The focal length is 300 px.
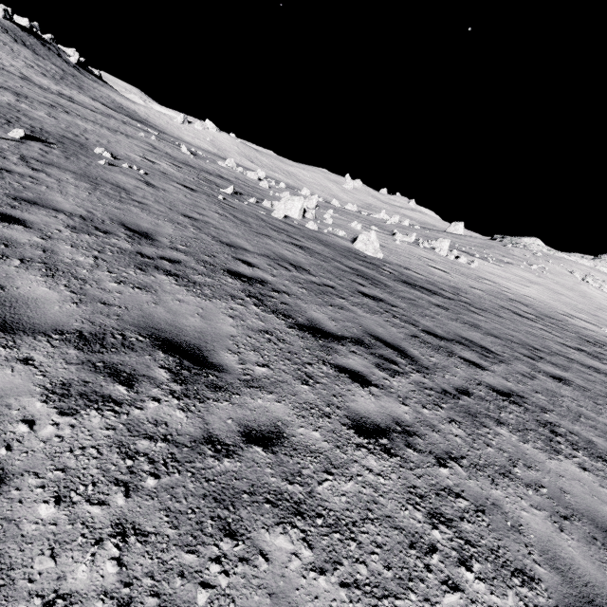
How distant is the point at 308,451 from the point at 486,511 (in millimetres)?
1893

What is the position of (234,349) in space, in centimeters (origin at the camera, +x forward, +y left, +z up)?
(386, 87, -59)

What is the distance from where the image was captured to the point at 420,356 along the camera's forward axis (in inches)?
242

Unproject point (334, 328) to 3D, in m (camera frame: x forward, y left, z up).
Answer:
(5.72, -0.58, -0.47)

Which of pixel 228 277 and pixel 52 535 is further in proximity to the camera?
pixel 228 277

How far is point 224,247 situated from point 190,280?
2.78m

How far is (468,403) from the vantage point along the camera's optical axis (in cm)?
503

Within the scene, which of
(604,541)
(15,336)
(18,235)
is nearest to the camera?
(15,336)

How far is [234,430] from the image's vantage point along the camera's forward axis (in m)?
2.73

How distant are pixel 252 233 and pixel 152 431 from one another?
29.0 ft

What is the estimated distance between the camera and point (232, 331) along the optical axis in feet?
13.9

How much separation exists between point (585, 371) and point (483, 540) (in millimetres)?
11568

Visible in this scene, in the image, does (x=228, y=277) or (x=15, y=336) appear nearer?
(x=15, y=336)

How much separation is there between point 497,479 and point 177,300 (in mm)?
4685

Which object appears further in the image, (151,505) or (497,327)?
(497,327)

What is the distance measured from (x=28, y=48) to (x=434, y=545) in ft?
311

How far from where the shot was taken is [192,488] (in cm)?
213

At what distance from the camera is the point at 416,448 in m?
3.48

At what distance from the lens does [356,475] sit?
279 cm

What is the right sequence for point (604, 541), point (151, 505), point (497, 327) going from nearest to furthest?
point (151, 505) < point (604, 541) < point (497, 327)

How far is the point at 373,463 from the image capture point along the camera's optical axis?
3008mm

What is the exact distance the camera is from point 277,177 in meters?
74.5

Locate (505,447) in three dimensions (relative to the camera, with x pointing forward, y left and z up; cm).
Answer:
(424, -283, -201)
